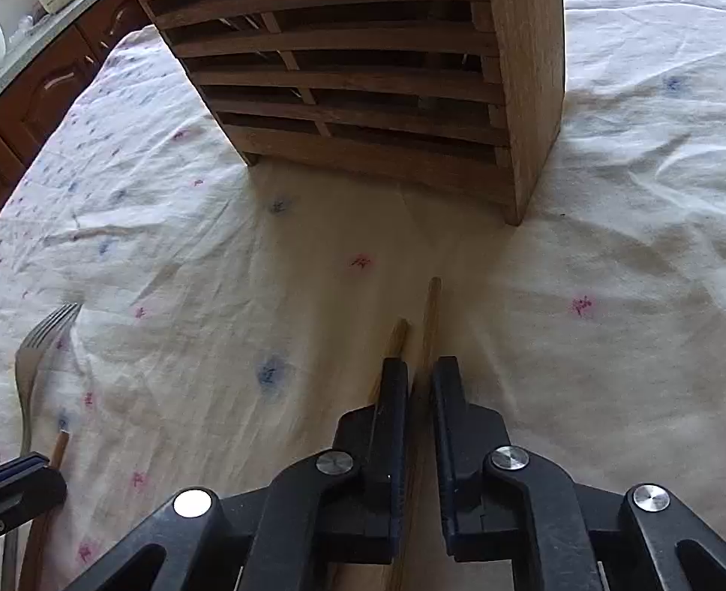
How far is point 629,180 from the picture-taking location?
141mm

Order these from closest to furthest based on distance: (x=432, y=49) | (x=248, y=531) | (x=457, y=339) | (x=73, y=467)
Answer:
(x=248, y=531) < (x=432, y=49) < (x=457, y=339) < (x=73, y=467)

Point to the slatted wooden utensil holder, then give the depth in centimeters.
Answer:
(360, 37), 11.3 centimeters

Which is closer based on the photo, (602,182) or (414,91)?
(414,91)

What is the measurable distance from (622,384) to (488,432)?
0.051 meters

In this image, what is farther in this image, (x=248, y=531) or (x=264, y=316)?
(x=264, y=316)

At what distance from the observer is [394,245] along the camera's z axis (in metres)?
0.161

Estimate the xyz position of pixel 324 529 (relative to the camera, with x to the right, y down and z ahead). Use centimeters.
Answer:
(-0.7, 3.8, 6.9)

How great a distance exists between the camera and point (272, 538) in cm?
6.1

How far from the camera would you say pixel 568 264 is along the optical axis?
0.134m

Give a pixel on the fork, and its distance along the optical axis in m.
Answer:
[32, 357], 0.184 m

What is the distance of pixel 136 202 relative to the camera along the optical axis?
0.237 metres

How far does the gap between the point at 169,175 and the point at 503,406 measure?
212mm

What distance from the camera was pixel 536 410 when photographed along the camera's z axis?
0.116 metres

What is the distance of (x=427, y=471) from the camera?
4.60 inches

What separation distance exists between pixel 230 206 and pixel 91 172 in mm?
165

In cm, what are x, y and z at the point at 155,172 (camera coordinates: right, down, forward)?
(-12.3, -6.8, 24.5)

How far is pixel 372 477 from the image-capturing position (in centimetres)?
7.8

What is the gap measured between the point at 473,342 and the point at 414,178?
6.4cm
